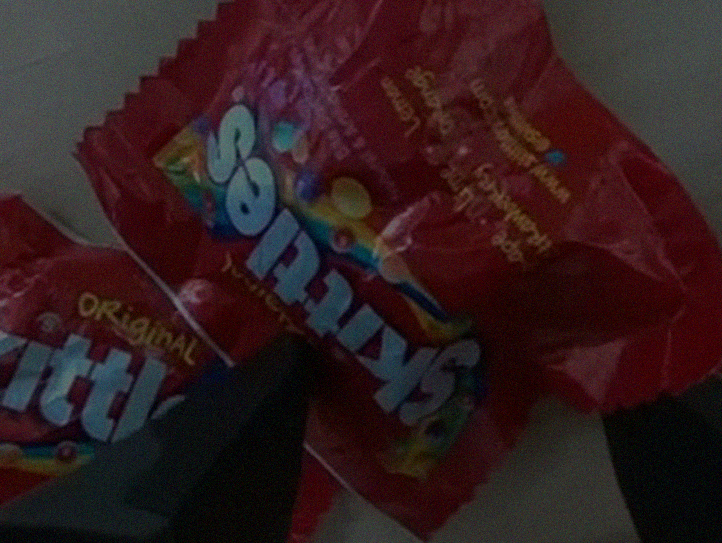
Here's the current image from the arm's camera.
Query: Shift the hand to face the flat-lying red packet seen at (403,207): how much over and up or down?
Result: left 0.008 m, then up 0.029 m
